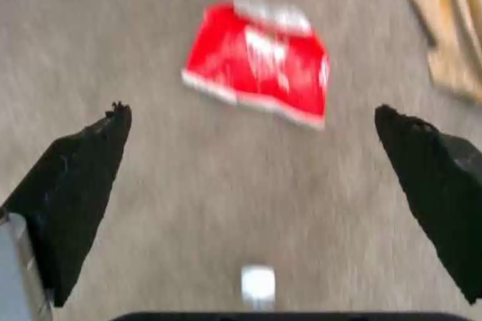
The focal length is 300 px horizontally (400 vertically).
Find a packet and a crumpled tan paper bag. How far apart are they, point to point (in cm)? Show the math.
Packet: at (257, 57), depth ≈ 32.9 cm
Crumpled tan paper bag: at (471, 48), depth ≈ 37.2 cm
Offset in the image plane ≈ 27.3 cm
Depth offset = 37.2 - 32.9 = 4.3 cm
Distance = √(offset in the image plane² + depth offset²) = √(27.3² + 4.3²) = 27.6 cm
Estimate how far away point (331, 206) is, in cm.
33.0
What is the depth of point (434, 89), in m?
0.39
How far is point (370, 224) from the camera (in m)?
0.33
